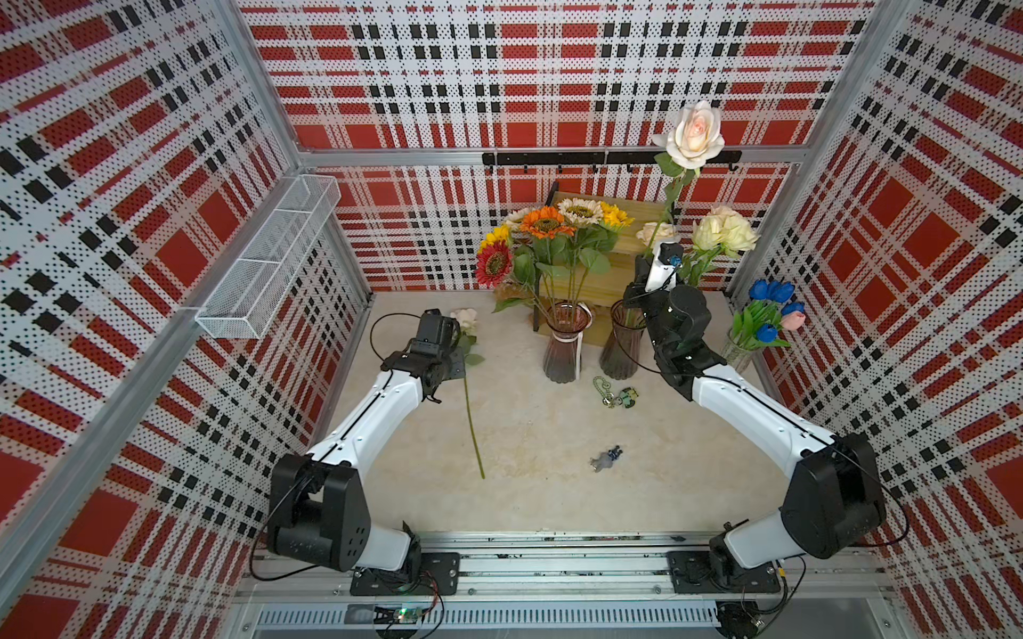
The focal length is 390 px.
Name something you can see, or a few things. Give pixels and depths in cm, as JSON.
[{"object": "yellow flower back", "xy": [502, 231], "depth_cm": 75.4}, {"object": "orange flower in pile", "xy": [544, 224], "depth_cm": 75.2}, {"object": "beige daisy flower", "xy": [585, 214], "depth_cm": 75.0}, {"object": "pink ribbed glass vase", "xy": [568, 321], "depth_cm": 94.2}, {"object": "brown ribbed glass vase", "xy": [618, 361], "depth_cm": 98.5}]
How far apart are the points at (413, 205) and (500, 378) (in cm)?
51.8
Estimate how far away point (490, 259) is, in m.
0.73
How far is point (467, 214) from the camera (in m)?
1.07
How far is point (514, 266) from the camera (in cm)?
71.6
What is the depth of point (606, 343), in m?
1.01
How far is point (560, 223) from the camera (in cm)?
76.1
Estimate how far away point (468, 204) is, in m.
1.05
